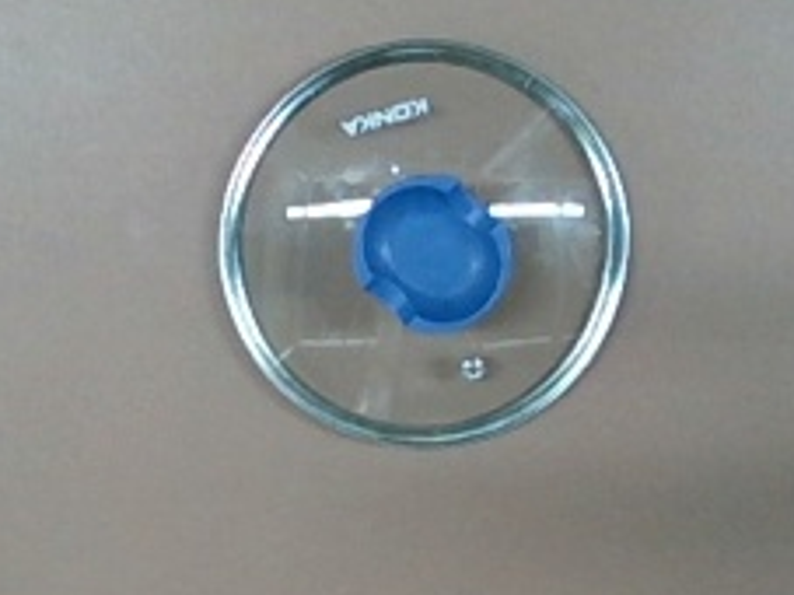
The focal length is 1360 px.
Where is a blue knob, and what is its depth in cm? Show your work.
Location: (435, 257)
Opposite edges: (377, 199), (489, 310)
Span in the image = √((489 - 377)² + (310 - 199)²) = 158 px
Actual span ≈ 6.1 cm
Distance = focal length · actual span / span in the image = 1360 · 6.1 / 158 = 52.5 cm
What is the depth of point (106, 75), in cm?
56.9
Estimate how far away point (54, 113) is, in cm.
57.1
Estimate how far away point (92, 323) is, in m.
0.585
